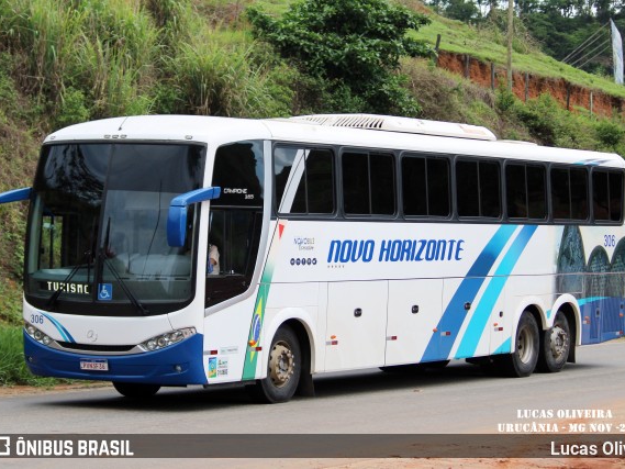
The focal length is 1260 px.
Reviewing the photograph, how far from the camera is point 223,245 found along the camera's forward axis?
14.3 meters

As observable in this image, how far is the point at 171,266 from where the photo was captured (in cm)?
1380

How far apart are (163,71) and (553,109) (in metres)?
20.4

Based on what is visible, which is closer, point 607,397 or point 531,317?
point 607,397

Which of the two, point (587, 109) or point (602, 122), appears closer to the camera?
point (602, 122)

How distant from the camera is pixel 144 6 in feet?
92.2

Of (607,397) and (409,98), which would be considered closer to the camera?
(607,397)

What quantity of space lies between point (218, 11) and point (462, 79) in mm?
12925

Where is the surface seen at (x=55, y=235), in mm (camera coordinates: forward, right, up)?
(14327, -2914, -12)

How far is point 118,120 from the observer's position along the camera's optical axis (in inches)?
581

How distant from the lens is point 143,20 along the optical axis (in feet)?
87.9

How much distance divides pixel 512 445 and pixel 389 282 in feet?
17.6

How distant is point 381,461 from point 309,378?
17.5ft

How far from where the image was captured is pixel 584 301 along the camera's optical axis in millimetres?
21213

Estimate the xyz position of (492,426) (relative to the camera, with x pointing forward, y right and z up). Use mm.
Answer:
(13210, 1886, -2013)

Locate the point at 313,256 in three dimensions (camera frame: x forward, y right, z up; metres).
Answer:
(15.59, 0.01, -0.27)

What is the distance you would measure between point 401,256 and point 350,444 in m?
5.72

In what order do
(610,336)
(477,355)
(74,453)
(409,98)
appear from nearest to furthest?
1. (74,453)
2. (477,355)
3. (610,336)
4. (409,98)

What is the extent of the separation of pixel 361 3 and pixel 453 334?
14.2m

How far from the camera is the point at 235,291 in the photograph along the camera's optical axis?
14395mm

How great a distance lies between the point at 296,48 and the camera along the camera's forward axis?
31205mm

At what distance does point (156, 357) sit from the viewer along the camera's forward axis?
13.7 meters

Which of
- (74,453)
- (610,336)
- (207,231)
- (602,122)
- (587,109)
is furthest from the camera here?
(587,109)
